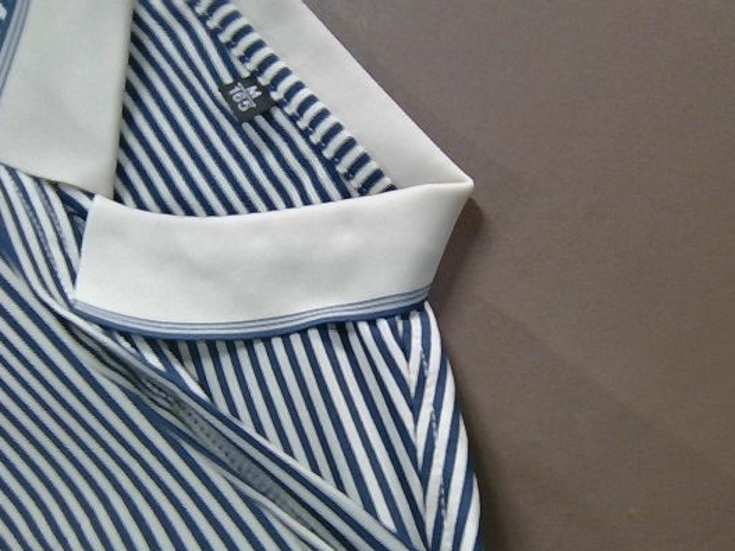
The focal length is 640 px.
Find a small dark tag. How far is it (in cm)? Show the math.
Position in the image: (247, 98)
Edges: (237, 80), (258, 115)
Size in pixels = √((258 − 237)² + (115 − 80)²) = 41 px
Actual size ≈ 1.5 cm
Depth = focal length × actual size ÷ size in pixels = 640 × 1.5 ÷ 41 = 23.4 cm
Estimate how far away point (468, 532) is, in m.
0.197
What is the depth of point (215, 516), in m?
0.210
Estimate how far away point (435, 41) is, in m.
0.224
